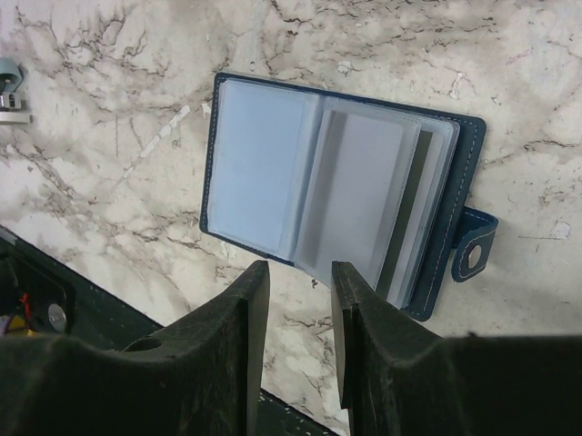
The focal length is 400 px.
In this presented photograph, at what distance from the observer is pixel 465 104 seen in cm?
17.6

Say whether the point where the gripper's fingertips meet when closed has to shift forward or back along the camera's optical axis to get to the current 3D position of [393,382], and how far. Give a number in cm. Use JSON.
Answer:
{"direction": "back", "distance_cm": 10.3}

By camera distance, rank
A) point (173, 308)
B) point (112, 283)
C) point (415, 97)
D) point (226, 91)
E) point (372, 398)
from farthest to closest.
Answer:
point (112, 283)
point (173, 308)
point (226, 91)
point (415, 97)
point (372, 398)

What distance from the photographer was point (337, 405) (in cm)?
24.1

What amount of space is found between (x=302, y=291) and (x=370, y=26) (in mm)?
152

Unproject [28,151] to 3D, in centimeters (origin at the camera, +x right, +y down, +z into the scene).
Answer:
(-24.9, -6.4, 39.2)

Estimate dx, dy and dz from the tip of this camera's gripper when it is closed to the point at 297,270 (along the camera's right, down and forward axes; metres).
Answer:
(0.000, 0.013, 0.093)

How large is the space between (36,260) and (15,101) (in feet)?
0.516

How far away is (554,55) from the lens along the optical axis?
0.154 meters

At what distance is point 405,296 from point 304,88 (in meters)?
0.122

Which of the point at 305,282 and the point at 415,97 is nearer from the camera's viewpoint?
the point at 415,97

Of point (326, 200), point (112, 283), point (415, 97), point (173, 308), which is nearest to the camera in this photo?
point (415, 97)

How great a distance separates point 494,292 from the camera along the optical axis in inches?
7.12

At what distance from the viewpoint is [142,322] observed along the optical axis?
339mm

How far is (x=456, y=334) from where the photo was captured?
194mm

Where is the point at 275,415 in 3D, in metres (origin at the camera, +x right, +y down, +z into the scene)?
(-0.010, 0.137, 0.272)

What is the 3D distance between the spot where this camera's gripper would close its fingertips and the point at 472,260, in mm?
69

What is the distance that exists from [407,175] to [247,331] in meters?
0.115

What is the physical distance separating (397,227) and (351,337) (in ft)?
0.350

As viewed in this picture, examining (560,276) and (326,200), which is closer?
(560,276)

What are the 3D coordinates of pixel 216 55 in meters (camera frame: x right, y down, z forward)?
(-0.046, -0.101, 0.250)

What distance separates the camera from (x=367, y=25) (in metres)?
0.195

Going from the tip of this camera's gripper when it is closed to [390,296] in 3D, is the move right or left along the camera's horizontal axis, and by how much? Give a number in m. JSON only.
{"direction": "right", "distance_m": 0.046}

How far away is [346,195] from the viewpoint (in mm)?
201

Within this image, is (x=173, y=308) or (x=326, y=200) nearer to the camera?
(x=326, y=200)

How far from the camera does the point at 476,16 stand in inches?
6.60

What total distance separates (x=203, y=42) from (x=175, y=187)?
0.100m
